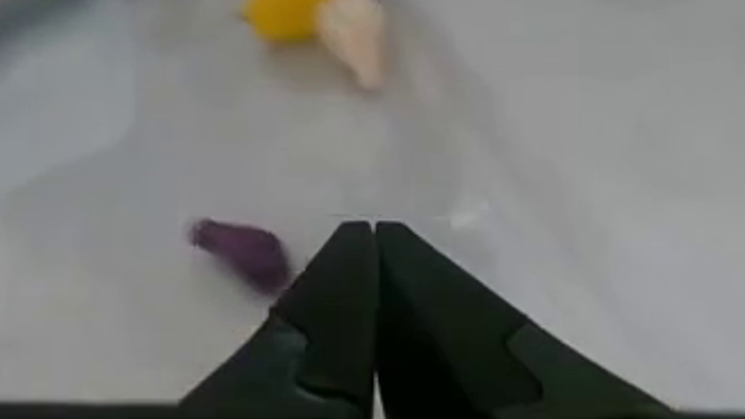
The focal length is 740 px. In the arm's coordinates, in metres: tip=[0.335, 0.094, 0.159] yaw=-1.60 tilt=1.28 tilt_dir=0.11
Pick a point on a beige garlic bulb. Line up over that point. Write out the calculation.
Beige garlic bulb: pixel (347, 12)
Going straight down, the gripper lands: below the image
Error right in the image ≈ -0.044 m
Error up in the image ≈ 0.280 m
Image right, in the arm's axes = (cos(yaw), sin(yaw)) = (cos(-1.60), sin(-1.60)) = (-0.029, -1.000)
Image up, in the arm's axes = (-sin(yaw), cos(yaw)) = (1.000, -0.029)
Move = error right · image right + error up · image up = -0.044 · (-0.029, -1.000) + 0.280 · (1.000, -0.029) = (0.281, 0.036) m
Goal = tip + move = (0.335, 0.094) + (0.281, 0.036) = (0.616, 0.130) m
Distance to move = √(0.281² + 0.036²) = 0.283 m
Lined up before moving (within 0.02 m)? 0.283 ≥ 0.02, so no
